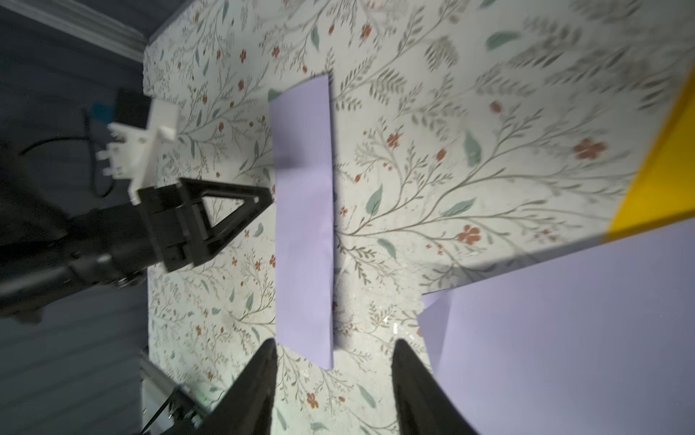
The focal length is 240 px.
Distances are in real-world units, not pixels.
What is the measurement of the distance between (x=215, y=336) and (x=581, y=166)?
51.7cm

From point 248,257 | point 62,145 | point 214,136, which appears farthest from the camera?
point 62,145

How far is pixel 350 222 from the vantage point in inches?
10.63

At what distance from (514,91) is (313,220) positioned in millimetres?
223

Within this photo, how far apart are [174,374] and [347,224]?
53.6 centimetres

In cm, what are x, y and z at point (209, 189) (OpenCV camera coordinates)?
(-11.8, -2.0, 22.4)

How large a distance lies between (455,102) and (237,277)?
0.366 meters

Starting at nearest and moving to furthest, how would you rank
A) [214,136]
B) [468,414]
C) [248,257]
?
[468,414] < [248,257] < [214,136]

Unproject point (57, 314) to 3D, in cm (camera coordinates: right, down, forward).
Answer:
(-58.4, 19.7, 50.6)

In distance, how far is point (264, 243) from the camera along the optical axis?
350 millimetres

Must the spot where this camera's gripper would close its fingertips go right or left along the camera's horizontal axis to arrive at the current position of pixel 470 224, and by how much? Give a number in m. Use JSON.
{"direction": "right", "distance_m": 0.112}

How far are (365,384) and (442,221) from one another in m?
0.181

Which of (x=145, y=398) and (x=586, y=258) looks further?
(x=145, y=398)

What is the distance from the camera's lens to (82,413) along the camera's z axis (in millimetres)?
539

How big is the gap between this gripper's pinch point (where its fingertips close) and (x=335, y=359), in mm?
216

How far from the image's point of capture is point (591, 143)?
165 mm

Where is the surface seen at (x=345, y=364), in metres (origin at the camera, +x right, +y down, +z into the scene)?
(0.010, 0.159, 0.274)

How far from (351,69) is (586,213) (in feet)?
0.778

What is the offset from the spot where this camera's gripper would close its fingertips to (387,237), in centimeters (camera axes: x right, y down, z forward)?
(5.0, -2.8, 15.1)

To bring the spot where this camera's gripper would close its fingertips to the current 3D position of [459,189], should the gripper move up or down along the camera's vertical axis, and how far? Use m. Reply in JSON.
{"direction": "up", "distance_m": 0.070}

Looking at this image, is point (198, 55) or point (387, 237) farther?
point (198, 55)

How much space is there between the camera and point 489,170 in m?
0.198

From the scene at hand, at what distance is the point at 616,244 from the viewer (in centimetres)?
15.8

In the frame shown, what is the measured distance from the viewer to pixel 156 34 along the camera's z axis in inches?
21.76

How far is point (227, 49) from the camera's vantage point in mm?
397

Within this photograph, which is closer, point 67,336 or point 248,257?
point 248,257

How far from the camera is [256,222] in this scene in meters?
0.359
